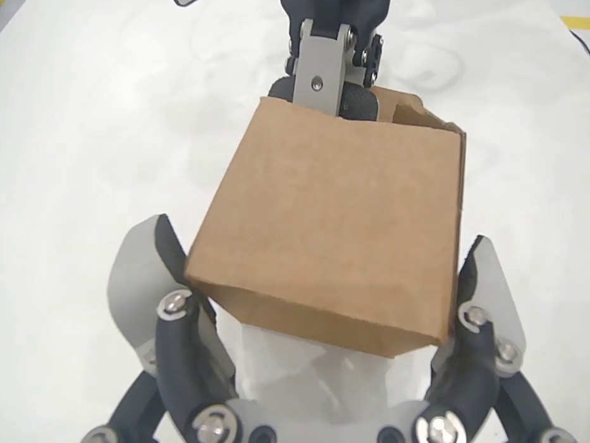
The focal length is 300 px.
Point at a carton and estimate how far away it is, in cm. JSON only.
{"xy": [337, 218], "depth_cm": 9.5}
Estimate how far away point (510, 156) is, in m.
0.21
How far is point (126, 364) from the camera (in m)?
0.15
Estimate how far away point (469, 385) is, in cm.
6.9
